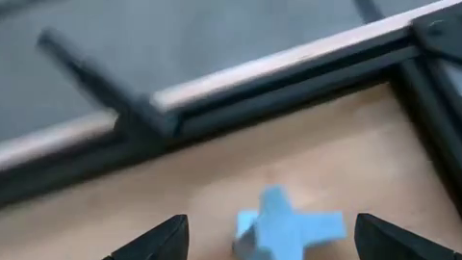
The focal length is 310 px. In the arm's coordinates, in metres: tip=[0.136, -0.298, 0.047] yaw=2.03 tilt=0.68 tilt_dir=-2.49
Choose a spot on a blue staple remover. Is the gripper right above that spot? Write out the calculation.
Blue staple remover: pixel (282, 239)
Where the gripper would land: (280, 230)
Error right in the picture ≈ 0.000 m
Error up in the picture ≈ -0.003 m
Picture right, in the arm's axes = (cos(yaw), sin(yaw)) = (cos(2.03), sin(2.03)) = (-0.443, 0.896)
Picture up, in the arm's axes = (-sin(yaw), cos(yaw)) = (-0.896, -0.443)
Move = error right × picture right + error up × picture up = 0.000 × (-0.443, 0.896) + (-0.003) × (-0.896, -0.443) = (0.003, 0.001) m
Target = tip + move = (0.136, -0.298) + (0.003, 0.001) = (0.139, -0.297) m
Length of the move = √(0.003² + 0.001²) = 0.003 m
Lined up (within 0.02 m)? 0.003 < 0.02, so yes
